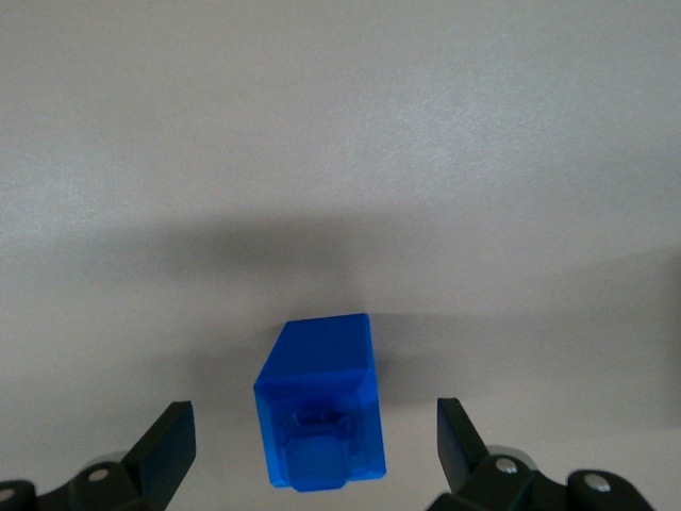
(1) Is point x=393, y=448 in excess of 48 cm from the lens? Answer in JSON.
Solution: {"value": false}
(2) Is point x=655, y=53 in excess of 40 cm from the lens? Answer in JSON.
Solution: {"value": false}
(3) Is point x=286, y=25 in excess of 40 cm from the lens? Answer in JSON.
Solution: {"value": false}
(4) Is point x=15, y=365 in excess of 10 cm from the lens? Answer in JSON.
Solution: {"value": true}
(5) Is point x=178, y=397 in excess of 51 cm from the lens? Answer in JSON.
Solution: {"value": false}
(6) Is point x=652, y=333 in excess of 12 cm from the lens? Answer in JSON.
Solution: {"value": true}
